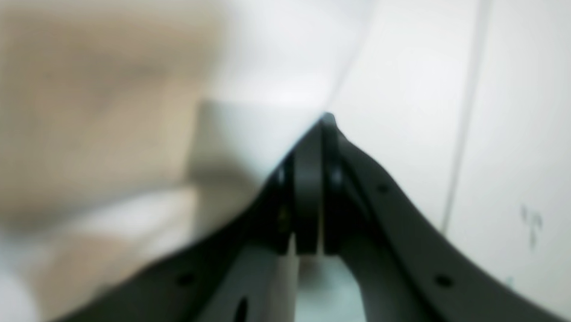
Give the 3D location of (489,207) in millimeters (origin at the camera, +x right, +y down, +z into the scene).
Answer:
(81, 18, 124)

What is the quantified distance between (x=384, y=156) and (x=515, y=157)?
0.162 ft

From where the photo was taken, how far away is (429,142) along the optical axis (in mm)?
121

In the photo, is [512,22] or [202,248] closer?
[202,248]

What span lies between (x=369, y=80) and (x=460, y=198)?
59mm

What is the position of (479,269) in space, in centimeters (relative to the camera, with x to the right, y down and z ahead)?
(3.5, 2.0, 5.7)

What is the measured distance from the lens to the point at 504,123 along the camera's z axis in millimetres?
116

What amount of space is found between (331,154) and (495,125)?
0.069 m

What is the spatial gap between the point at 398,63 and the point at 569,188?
8.3 cm

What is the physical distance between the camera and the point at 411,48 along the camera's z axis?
0.372 ft

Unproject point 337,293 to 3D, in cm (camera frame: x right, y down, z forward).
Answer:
(2.3, 5.6, 13.9)

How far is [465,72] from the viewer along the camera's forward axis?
0.113 m

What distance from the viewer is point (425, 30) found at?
0.366 ft

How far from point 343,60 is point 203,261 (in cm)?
8.4

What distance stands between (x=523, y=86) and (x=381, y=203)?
0.082m

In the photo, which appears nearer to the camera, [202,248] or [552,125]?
[202,248]

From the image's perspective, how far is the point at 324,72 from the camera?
118 millimetres

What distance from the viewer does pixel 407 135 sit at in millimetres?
121

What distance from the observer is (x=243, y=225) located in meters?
0.074

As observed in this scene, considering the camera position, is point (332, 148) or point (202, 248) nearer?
point (202, 248)

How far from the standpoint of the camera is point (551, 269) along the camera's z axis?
0.415 feet
